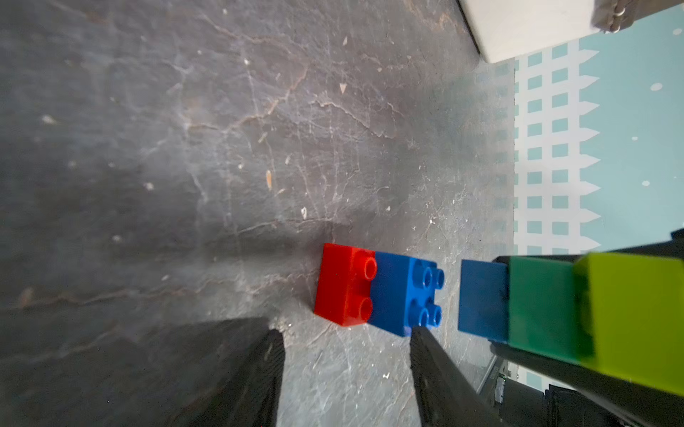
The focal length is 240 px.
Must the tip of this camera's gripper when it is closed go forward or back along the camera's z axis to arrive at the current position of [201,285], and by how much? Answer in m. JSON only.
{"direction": "back", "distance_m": 0.018}

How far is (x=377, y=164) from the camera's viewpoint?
5.97 inches

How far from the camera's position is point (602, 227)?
54.1cm

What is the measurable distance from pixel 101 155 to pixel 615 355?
15.3 cm

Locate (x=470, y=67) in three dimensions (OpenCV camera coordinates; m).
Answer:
(0.165, -0.171, 0.312)

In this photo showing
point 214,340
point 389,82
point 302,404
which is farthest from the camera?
point 389,82

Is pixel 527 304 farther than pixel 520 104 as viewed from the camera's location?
No

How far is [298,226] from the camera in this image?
0.106 meters

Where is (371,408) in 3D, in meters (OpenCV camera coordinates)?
(0.017, 0.116, 0.146)

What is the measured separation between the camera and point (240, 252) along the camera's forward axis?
8.7cm

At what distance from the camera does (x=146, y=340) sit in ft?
0.219

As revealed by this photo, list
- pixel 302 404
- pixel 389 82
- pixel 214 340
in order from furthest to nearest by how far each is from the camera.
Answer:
1. pixel 389 82
2. pixel 302 404
3. pixel 214 340

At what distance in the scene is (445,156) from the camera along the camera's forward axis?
0.242 meters

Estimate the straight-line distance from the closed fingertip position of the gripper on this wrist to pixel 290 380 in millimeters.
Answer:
31

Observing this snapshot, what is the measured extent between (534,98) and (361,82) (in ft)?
2.408

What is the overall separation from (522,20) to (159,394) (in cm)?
41.4

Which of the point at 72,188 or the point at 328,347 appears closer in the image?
the point at 72,188

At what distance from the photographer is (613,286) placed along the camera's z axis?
75 millimetres

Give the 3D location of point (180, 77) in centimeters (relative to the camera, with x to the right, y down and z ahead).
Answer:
(-5.0, -3.7, 7.3)

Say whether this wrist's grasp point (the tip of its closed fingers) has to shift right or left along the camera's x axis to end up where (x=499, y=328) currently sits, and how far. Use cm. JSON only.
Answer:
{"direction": "right", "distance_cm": 6.7}

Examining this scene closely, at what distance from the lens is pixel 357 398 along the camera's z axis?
0.136m

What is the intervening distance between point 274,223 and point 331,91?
0.228 ft

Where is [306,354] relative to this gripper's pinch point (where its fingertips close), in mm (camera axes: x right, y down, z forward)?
(-17, 13, 13)

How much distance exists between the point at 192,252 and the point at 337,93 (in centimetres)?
9.6

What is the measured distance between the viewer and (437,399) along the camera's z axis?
70 mm

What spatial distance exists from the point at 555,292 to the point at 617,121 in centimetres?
73.1
